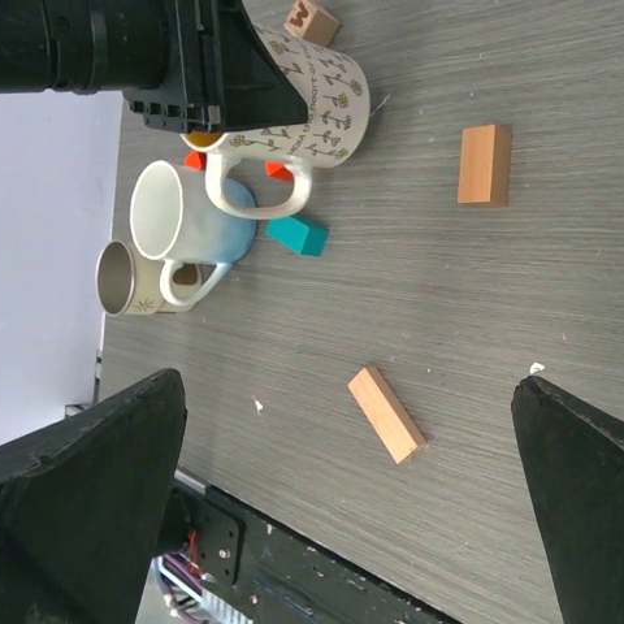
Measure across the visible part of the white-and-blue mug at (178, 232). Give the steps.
Actual size: about 11.2 cm
Endpoints: (134, 192), (225, 274)
Apparent size = sqrt((225 - 134)^2 + (274 - 192)^2) = 122 px
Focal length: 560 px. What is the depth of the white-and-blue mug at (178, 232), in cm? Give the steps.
Distance = focal length * actual size / apparent size = 560 * 11.2 / 122 = 51.4 cm
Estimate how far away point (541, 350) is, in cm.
36.3
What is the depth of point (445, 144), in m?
0.411
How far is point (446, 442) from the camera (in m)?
0.408
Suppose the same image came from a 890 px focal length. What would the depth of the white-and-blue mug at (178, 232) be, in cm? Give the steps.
Distance = focal length * actual size / apparent size = 890 * 11.2 / 122 = 81.7 cm
